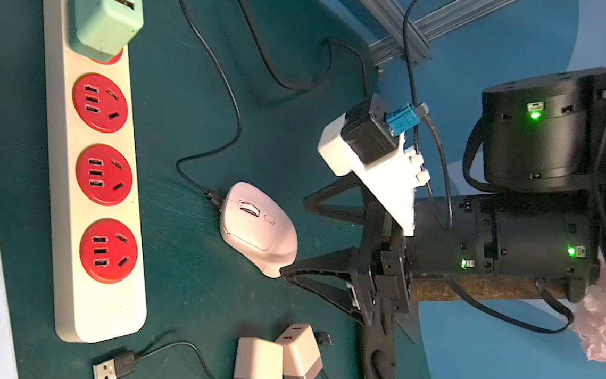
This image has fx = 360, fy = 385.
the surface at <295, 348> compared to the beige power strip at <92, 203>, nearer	beige power strip at <92, 203>
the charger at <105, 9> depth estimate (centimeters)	17.7
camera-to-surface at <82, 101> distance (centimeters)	19.4
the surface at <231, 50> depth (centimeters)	38.1
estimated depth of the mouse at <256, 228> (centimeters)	32.1
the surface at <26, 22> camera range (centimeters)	20.5
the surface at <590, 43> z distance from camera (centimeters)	65.0
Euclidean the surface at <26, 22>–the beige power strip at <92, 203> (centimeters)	12.3
